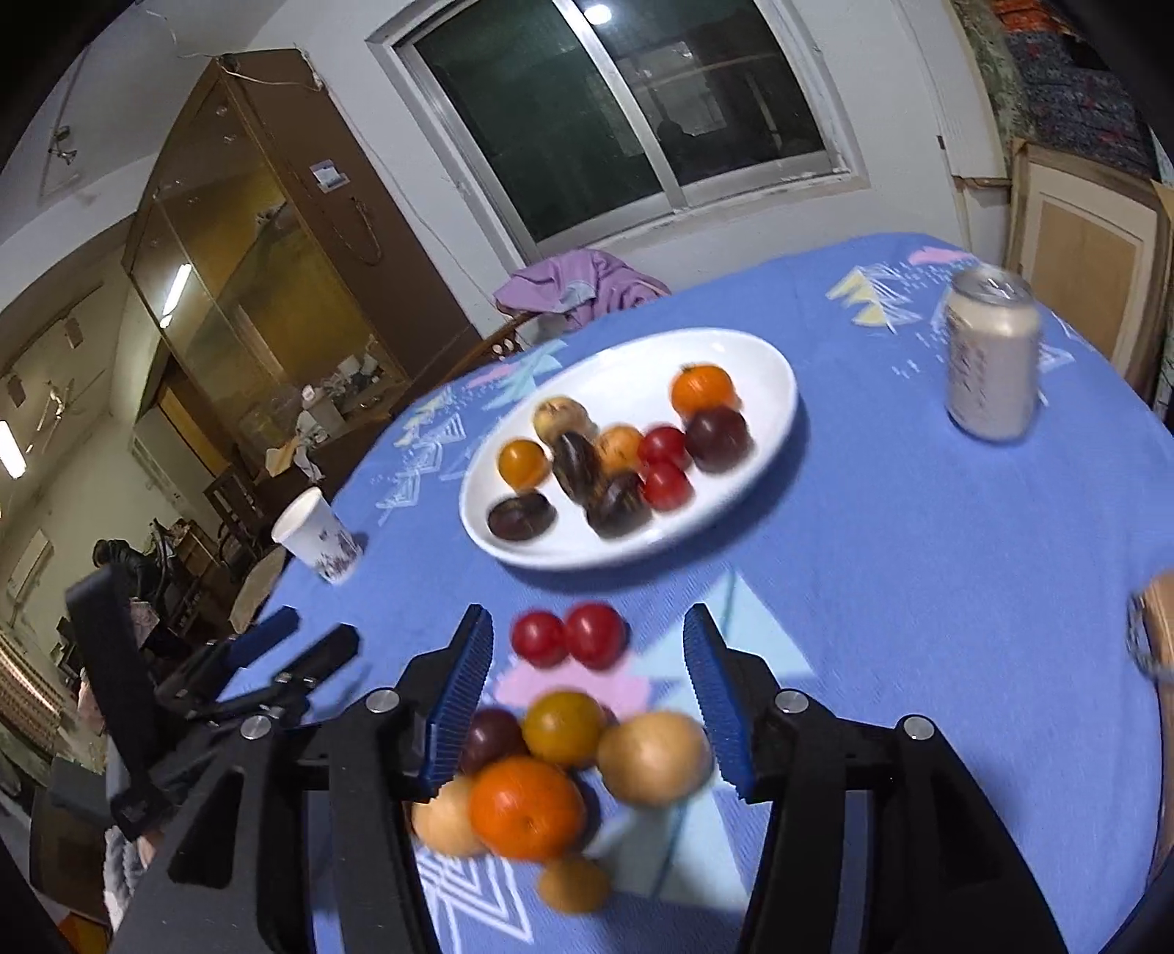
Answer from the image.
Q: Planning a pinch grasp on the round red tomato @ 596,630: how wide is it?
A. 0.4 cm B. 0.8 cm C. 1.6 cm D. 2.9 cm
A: D. 2.9 cm
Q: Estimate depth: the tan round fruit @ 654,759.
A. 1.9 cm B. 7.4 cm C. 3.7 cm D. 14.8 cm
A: D. 14.8 cm
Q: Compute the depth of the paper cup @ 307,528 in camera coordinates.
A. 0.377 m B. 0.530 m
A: A. 0.377 m
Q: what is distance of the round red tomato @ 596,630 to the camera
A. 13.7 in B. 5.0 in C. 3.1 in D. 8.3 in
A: D. 8.3 in
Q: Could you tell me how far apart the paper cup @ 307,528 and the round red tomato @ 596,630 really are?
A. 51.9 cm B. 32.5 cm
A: B. 32.5 cm
